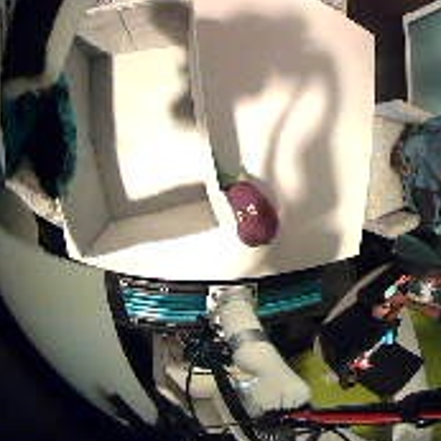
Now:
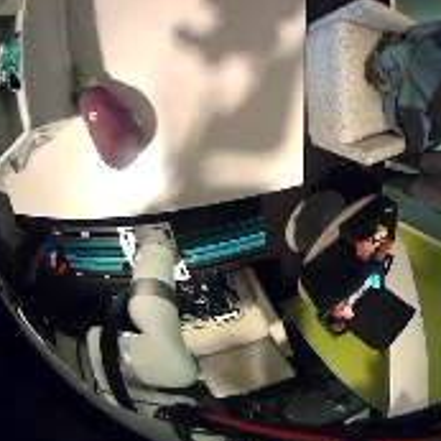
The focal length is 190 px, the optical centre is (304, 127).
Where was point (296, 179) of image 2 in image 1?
[357, 249]
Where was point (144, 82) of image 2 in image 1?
[273, 180]
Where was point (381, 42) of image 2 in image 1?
[403, 133]
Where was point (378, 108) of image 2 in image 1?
[398, 189]
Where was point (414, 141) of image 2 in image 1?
[427, 216]
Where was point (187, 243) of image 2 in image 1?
[264, 300]
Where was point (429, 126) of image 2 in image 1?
[440, 203]
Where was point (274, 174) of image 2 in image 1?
[342, 248]
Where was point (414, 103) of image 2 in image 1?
[428, 185]
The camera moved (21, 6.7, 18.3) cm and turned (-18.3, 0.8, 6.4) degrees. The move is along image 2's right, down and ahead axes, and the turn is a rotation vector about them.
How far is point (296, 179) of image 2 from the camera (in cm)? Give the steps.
In image 1: (357, 249)
Lens distortion: too large to triangulate
Estimated depth ≈ 46.7 cm
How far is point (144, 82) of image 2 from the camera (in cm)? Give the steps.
In image 1: (273, 180)
Lens distortion: too large to triangulate
Estimated depth ≈ 26.5 cm
